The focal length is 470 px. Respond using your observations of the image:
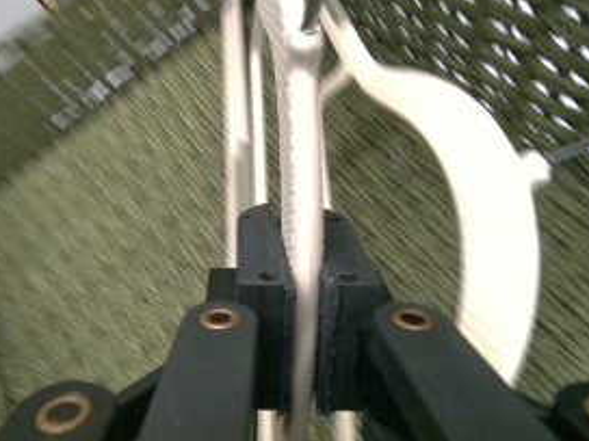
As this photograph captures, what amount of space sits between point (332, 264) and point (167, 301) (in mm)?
150

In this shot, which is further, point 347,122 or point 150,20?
point 150,20

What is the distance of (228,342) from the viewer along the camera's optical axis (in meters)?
0.066

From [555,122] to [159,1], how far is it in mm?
219

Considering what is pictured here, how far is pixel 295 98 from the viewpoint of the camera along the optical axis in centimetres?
8.8

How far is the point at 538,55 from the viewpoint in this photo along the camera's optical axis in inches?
6.61

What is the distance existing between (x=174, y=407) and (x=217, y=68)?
0.837 feet

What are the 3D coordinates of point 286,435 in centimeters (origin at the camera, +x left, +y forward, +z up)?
(0.2, 8.9, -4.0)

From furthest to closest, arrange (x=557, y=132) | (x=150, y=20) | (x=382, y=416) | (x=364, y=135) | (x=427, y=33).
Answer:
(x=150, y=20)
(x=364, y=135)
(x=427, y=33)
(x=557, y=132)
(x=382, y=416)

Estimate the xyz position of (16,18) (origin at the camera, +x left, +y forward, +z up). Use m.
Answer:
(0.145, 0.229, 0.106)

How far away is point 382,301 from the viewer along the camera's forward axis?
0.084m

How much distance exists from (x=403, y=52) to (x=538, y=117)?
0.073m

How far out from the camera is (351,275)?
0.280 ft

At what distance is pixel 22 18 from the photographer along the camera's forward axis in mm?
231

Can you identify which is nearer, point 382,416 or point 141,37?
point 382,416

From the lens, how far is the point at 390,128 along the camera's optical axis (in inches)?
9.16

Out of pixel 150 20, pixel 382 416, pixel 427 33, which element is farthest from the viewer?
pixel 150 20

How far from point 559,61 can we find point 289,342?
13.8 cm

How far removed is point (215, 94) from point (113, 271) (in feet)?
0.382

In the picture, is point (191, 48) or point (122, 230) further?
point (191, 48)

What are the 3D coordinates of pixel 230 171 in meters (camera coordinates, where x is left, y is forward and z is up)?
(0.034, 0.243, 0.025)

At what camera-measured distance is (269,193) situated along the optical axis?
231 mm

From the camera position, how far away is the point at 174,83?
282mm
